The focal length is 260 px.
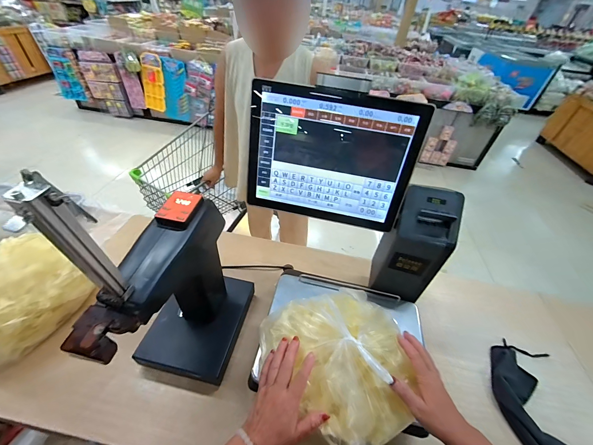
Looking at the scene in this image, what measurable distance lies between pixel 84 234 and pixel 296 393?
1.149 feet

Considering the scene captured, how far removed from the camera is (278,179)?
1.940ft

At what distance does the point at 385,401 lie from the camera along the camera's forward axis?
1.287 ft

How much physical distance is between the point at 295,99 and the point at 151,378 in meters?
0.670

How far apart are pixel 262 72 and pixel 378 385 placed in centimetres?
99.7

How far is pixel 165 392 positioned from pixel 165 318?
0.510 feet

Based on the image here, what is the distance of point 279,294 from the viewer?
2.178ft

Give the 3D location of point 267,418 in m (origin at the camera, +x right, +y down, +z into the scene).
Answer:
(-0.041, 0.277, 0.361)

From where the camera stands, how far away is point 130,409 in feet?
1.690

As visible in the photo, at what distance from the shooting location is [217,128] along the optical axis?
43.41 inches

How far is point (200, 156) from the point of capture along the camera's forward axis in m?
1.665

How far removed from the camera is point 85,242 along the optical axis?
0.895ft

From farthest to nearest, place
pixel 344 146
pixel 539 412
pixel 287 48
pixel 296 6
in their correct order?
pixel 344 146, pixel 287 48, pixel 296 6, pixel 539 412

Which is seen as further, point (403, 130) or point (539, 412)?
point (539, 412)

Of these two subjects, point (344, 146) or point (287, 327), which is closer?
point (287, 327)

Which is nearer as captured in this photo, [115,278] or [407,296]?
[115,278]

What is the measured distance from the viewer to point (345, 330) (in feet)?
1.391

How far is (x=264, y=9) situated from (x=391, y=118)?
24.29 inches

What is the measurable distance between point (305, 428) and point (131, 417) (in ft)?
1.242

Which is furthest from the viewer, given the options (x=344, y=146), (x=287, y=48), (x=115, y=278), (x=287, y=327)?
(x=344, y=146)

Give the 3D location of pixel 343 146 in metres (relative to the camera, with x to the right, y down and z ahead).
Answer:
(0.214, -0.343, 1.160)

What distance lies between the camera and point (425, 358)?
1.407 ft

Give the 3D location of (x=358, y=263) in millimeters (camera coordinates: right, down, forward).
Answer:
(213, 139, 875)
